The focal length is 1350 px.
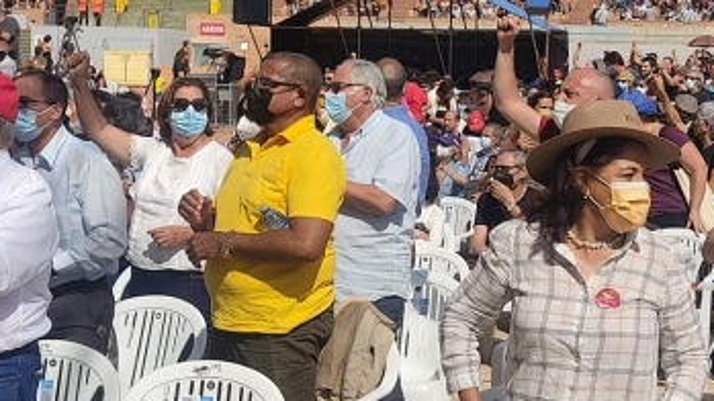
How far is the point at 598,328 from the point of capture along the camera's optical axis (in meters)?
3.15

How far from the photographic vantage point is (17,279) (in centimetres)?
352

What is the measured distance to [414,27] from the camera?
3008cm

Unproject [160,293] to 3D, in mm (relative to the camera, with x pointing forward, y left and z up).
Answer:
(5525, 810, -384)

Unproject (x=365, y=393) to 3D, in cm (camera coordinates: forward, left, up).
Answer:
(474, -3, -68)

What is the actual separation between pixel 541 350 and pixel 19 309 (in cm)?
142

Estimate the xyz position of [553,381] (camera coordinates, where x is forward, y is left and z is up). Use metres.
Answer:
(3.19, -0.46, -0.42)

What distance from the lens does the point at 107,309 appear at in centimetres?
520

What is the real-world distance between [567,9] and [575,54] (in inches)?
380

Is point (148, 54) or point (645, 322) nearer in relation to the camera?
point (645, 322)

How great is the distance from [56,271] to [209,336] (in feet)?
2.68

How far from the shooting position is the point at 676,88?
12885 mm

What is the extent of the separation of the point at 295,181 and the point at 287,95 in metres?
0.28

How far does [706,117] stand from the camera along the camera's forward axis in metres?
8.95

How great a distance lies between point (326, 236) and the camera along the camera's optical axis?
4145mm

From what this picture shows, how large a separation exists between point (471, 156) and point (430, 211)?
2.35m

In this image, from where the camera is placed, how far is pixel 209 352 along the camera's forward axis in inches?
177

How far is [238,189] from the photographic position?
14.1ft

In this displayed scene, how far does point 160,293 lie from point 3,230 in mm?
2043

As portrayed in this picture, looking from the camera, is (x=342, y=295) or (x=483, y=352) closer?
(x=342, y=295)

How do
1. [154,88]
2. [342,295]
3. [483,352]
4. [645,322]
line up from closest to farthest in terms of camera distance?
[645,322] < [342,295] < [483,352] < [154,88]

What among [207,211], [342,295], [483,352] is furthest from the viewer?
[483,352]

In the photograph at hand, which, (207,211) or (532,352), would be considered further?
(207,211)
